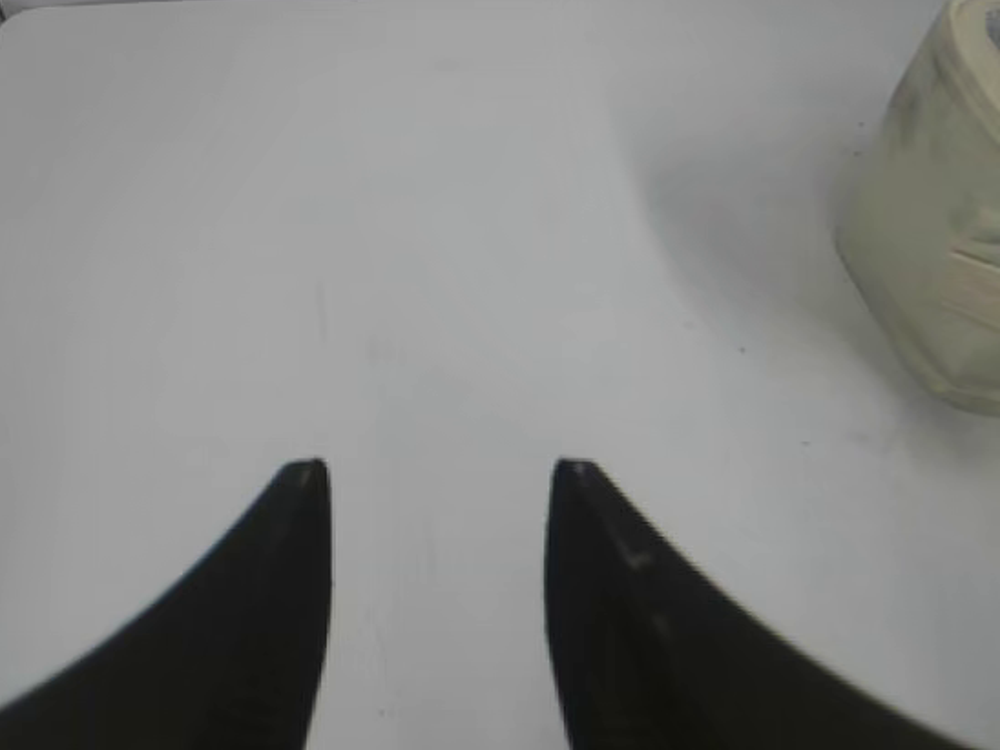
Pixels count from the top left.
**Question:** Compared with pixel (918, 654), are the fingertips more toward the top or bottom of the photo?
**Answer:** The fingertips are closer to the top edge than pixel (918, 654).

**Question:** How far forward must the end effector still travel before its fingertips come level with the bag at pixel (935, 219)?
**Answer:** Looks like 264 millimetres.

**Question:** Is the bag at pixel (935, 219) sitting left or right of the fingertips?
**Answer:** Should be right.

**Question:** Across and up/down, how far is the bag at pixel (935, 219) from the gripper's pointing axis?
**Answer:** The gripper should go 212 millimetres right and 35 millimetres down.

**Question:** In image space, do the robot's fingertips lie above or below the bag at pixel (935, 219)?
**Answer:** The robot's fingertips appear below the bag at pixel (935, 219) in the 2D image.

